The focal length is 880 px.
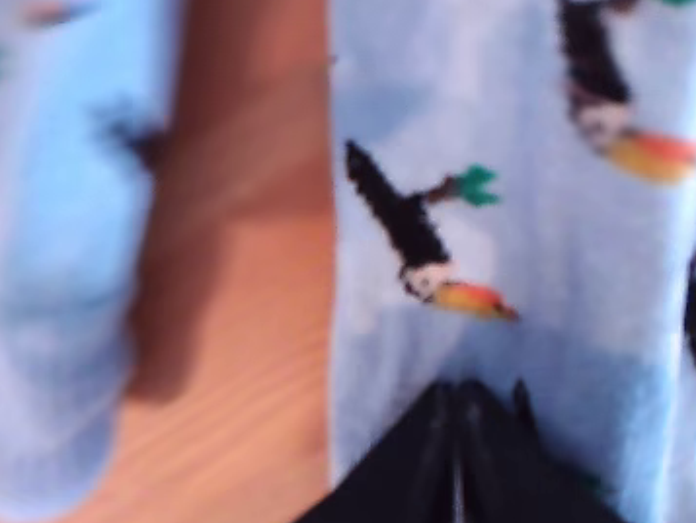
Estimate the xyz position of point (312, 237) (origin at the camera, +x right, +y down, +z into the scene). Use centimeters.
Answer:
(-0.5, -0.4, 12.8)

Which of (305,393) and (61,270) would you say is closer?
(61,270)

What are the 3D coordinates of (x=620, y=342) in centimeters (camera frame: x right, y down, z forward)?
(3.4, 1.0, 10.7)

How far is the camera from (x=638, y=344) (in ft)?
0.347

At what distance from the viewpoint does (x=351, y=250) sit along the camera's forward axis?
4.87 inches

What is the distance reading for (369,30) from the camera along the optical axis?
11.3cm

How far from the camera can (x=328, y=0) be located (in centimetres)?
11.4

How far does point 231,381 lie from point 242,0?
0.190 ft

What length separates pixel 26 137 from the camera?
0.112 metres

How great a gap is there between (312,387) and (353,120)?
1.73 inches

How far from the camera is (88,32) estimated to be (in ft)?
0.343

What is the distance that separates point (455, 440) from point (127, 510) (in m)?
0.064

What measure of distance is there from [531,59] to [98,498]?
3.98 inches

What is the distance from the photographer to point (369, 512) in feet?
0.308

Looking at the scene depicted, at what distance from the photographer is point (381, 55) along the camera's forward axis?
113 millimetres

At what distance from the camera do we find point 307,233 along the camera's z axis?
0.420 ft

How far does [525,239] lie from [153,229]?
5.5 centimetres

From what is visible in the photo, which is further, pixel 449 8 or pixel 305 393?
pixel 305 393

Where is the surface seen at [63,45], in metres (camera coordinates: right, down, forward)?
(-0.033, -0.025, 0.105)

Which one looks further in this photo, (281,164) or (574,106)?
(281,164)
